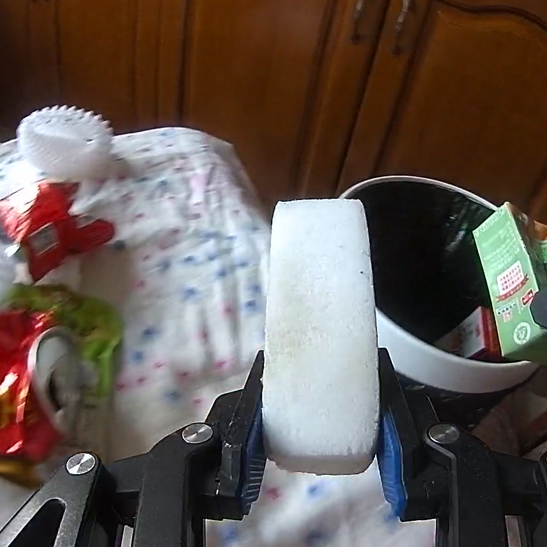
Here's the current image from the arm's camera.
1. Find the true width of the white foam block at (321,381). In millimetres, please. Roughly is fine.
29 millimetres
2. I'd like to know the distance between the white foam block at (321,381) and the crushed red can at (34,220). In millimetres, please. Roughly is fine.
205 millimetres
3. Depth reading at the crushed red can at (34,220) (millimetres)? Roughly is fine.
192 millimetres
